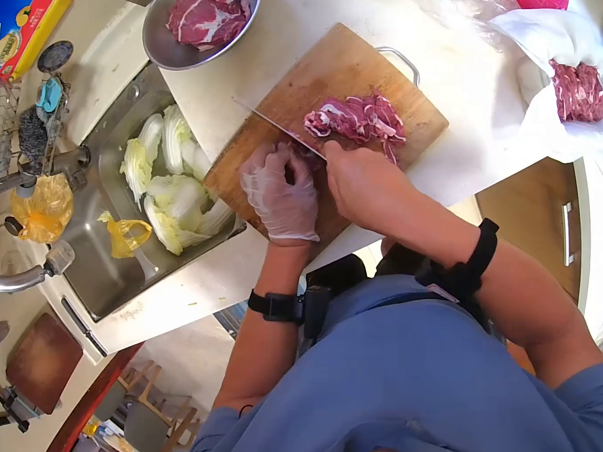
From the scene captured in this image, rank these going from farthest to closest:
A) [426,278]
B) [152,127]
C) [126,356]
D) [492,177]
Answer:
[126,356], [152,127], [492,177], [426,278]

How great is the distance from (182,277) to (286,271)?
0.905ft

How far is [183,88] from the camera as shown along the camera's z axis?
37.8cm

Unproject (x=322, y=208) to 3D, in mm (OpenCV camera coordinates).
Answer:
(30, -25, 395)

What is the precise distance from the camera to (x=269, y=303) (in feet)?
1.094

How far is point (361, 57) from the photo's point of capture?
0.318 m

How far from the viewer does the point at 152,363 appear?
1850mm

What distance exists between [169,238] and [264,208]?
338 mm

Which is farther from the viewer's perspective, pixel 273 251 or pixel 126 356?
pixel 126 356

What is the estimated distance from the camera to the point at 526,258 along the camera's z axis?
203mm

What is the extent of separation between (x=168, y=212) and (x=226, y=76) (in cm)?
33.0

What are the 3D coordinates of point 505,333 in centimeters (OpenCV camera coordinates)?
(21.3, 11.1, 20.9)

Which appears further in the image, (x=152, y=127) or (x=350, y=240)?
(x=152, y=127)

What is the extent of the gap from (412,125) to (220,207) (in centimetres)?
38.7

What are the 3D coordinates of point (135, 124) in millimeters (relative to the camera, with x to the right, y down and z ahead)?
(-366, -227, 488)

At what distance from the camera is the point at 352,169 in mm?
271

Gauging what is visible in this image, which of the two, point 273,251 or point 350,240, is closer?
point 273,251

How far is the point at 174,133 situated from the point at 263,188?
0.293 meters

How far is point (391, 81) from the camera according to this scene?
1.065 feet

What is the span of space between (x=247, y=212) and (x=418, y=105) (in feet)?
0.984

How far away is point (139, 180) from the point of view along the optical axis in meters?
0.536

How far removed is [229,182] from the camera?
1.300ft

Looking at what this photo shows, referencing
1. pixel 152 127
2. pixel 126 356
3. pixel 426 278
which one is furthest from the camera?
pixel 126 356
